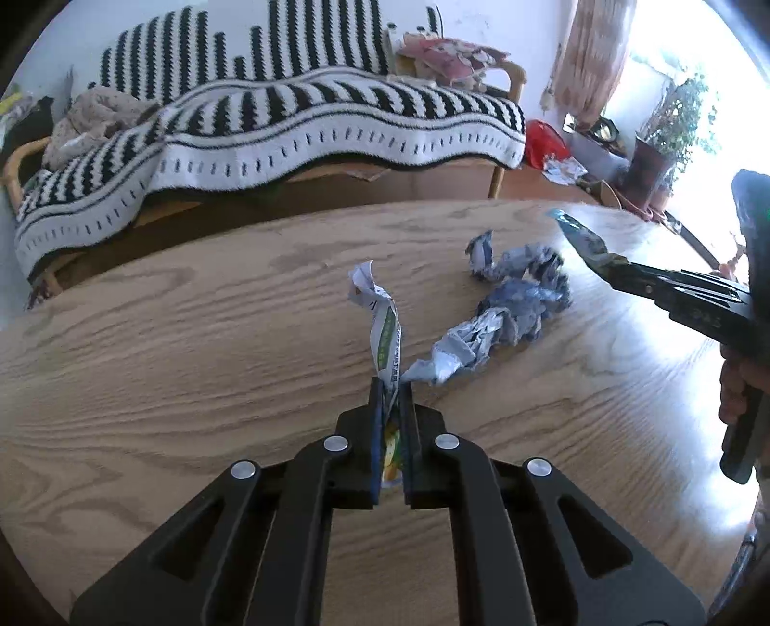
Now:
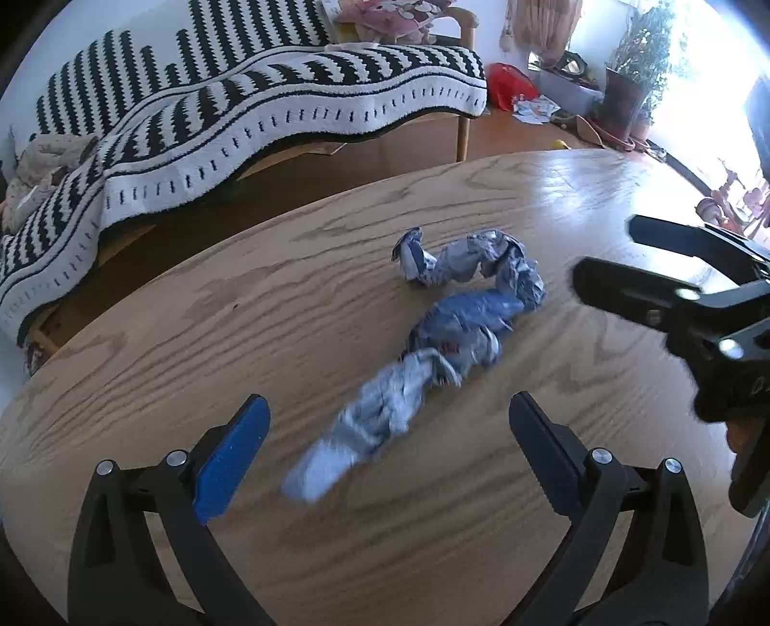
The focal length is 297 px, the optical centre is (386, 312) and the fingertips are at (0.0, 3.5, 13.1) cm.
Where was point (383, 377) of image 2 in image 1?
[470, 321]
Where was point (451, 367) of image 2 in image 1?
[515, 325]
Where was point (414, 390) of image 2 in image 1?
[491, 334]
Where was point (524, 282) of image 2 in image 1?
[561, 285]
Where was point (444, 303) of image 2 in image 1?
[509, 283]
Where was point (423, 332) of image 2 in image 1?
[493, 300]
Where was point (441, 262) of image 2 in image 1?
[502, 261]
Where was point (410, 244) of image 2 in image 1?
[483, 243]
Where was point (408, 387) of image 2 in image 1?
[490, 328]
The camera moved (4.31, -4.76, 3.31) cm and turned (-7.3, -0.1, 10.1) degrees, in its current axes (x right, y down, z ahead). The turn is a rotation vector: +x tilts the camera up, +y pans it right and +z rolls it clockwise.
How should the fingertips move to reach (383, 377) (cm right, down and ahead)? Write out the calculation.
Match in image 1: (470, 321)
Lens distortion: small
Corrected for the turn = (470, 321) rotated by (7.3, 0.1, -10.1) degrees = (468, 268)
Shift in y = 268 - 377 = -109 px
Pixels from centre = 268 - 312 = -44 px
Depth = (focal length * move down - pixels from centre * move ahead) / shift = (297 * (-4.76) - (-44) * 3.31) / (-109) = (-1413.72 - (-145.64)) / (-109) = -1268.08 / (-109) = 11.6 cm
Right of the camera = (x - centre x) * depth / focal length = (383 - 386) * 11.6 / 297 = -0.1 cm
Down from the camera = (y - centre y) * depth / focal length = (377 - 312) * 11.6 / 297 = 2.5 cm
From the fingertips = (right, down, depth) - fingertips = (-0.1, 2.5, 11.6) - (0.0, 3.5, 13.1) = (-0.1, -1.0, -1.5) cm
Would the fingertips close on that exact spot? maybe
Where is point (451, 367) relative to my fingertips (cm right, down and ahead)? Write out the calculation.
Match in image 1: (515, 325)
Lens distortion: small
Corrected for the turn = (515, 325) rotated by (7.3, 0.1, -10.1) degrees = (514, 264)
Shift in y = 264 - 367 = -103 px
Pixels from centre = 264 - 312 = -48 px
Depth = (focal length * move down - pixels from centre * move ahead) / shift = (297 * (-4.76) - (-48) * 3.31) / (-103) = (-1413.72 - (-158.88)) / (-103) = -1254.84 / (-103) = 12.2 cm
Right of the camera = (x - centre x) * depth / focal length = (451 - 386) * 12.2 / 297 = 2.7 cm
Down from the camera = (y - centre y) * depth / focal length = (367 - 312) * 12.2 / 297 = 2.3 cm
From the fingertips = (right, down, depth) - fingertips = (2.7, 2.3, 12.2) - (0.0, 3.5, 13.1) = (2.7, -1.2, -0.9) cm
Would the fingertips close on that exact spot? maybe
